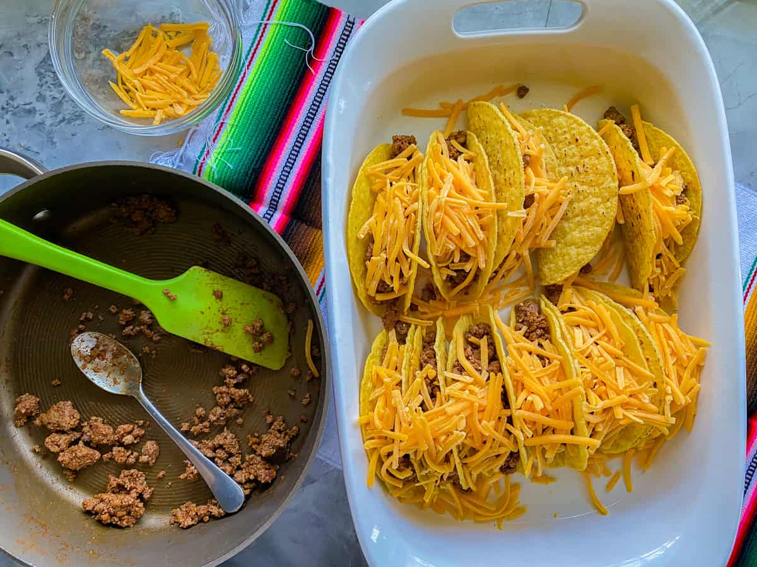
Q: Measure the ground beef at <120, 499> to the hard taco shell at <360, 246>, straight line.
A: 0.253 m
Q: Give the depth of the hard taco shell at <360, 246> relative to the camera.
A: 0.623 m
Q: What depth would a depth sensor at the camera report for the metal spoon?
A: 0.656 m
Q: Could you estimate how far the ground beef at <120, 499> is from the camera?
A: 0.654 m
Q: How far away does the yellow corn tortilla shell at <643, 199> sit from the point where this was shot?
A: 0.624 m
Q: What distance separates pixel <229, 385> from the camera?
A: 0.664 m
Q: Checking: how far is pixel <229, 385> from the metal spoon at <129, 382>?
A: 0.072 m
Q: How far is the yellow corn tortilla shell at <643, 199> to pixel <376, 41>?
A: 0.211 m
